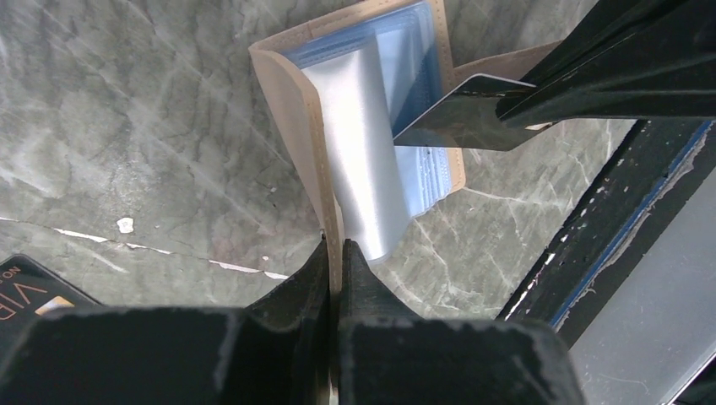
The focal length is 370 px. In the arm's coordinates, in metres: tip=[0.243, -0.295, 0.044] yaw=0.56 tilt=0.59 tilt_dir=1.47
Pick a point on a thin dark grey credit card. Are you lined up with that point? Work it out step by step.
Thin dark grey credit card: pixel (460, 118)
Spot straight below the gripper: (317, 212)
Gap right in the picture ≈ 0.055 m
Gap up in the picture ≈ 0.047 m
Picture right, in the arm's axes = (cos(yaw), sin(yaw)) = (cos(0.56), sin(0.56)) = (0.847, 0.531)
Picture up, in the arm's axes = (-sin(yaw), cos(yaw)) = (-0.531, 0.847)
Move = gap right × picture right + gap up × picture up = 0.055 × (0.847, 0.531) + 0.047 × (-0.531, 0.847) = (0.022, 0.069) m
Target = tip + move = (0.243, -0.295) + (0.022, 0.069) = (0.265, -0.226) m
Distance to move = √(0.022² + 0.069²) = 0.072 m
Lined up (within 0.02 m)? 0.072 ≥ 0.02, so no
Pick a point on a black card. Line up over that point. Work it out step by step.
Black card: pixel (26, 283)
Spot straight below the gripper: (317, 212)
Gap right in the picture ≈ -0.120 m
Gap up in the picture ≈ -0.010 m
Picture right, in the arm's axes = (cos(yaw), sin(yaw)) = (cos(0.56), sin(0.56)) = (0.847, 0.531)
Picture up, in the arm's axes = (-sin(yaw), cos(yaw)) = (-0.531, 0.847)
Move = gap right × picture right + gap up × picture up = -0.120 × (0.847, 0.531) + (-0.010) × (-0.531, 0.847) = (-0.096, -0.072) m
Target = tip + move = (0.243, -0.295) + (-0.096, -0.072) = (0.147, -0.367) m
Distance to move = √((-0.096)² + (-0.072)²) = 0.120 m
Lined up already (within 0.02 m)? 0.120 ≥ 0.02, so no
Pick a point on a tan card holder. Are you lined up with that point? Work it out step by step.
Tan card holder: pixel (290, 110)
Spot straight below the gripper: (317, 212)
Gap right in the picture ≈ -0.017 m
Gap up in the picture ≈ 0.056 m
Picture right, in the arm's axes = (cos(yaw), sin(yaw)) = (cos(0.56), sin(0.56)) = (0.847, 0.531)
Picture up, in the arm's axes = (-sin(yaw), cos(yaw)) = (-0.531, 0.847)
Move = gap right × picture right + gap up × picture up = -0.017 × (0.847, 0.531) + 0.056 × (-0.531, 0.847) = (-0.044, 0.038) m
Target = tip + move = (0.243, -0.295) + (-0.044, 0.038) = (0.199, -0.257) m
Distance to move = √((-0.044)² + 0.038²) = 0.058 m
Lined up (within 0.02 m)? 0.058 ≥ 0.02, so no
